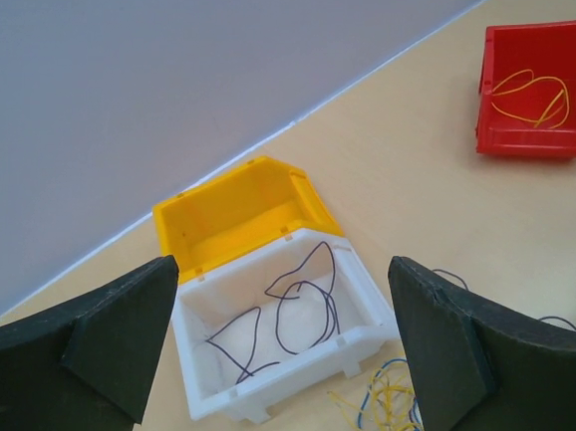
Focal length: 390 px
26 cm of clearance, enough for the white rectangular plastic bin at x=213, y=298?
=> yep
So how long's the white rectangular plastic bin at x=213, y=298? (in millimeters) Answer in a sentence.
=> The object referred to as the white rectangular plastic bin at x=213, y=298 is roughly 186 mm long.
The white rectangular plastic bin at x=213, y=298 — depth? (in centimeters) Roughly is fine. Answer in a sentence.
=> From the lens, the white rectangular plastic bin at x=213, y=298 is about 38 cm away.
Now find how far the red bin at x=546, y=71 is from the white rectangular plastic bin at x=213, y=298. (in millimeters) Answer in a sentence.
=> The direct distance between the white rectangular plastic bin at x=213, y=298 and the red bin at x=546, y=71 works out to 505 mm.
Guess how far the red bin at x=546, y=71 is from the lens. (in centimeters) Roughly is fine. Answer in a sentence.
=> The z-distance from the camera to the red bin at x=546, y=71 is 50 cm.
